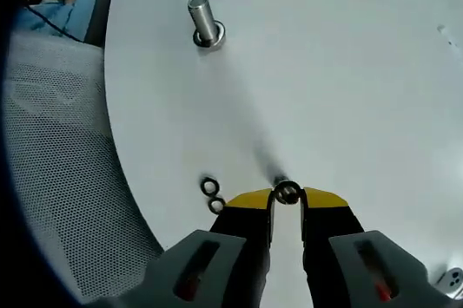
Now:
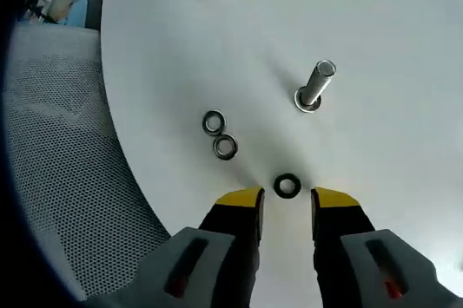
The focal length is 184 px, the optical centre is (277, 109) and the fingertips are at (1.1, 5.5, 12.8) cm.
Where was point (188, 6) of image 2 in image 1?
[191, 62]
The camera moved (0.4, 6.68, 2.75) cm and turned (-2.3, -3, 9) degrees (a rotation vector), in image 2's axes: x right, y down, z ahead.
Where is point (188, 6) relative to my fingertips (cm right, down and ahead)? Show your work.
In image 1: (191, 62)
Lens distortion: too large to triangulate
Estimated depth ≈ 15.6 cm
Right of the camera ≈ -9.5 cm
Down from the camera ≈ -10.9 cm
From the fingertips = (right, down, depth) - fingertips = (-9.5, -10.9, 15.6) - (1.1, 5.5, 12.8) = (-10.6, -16.4, 2.8) cm
Would closing now pinch that exact spot? no
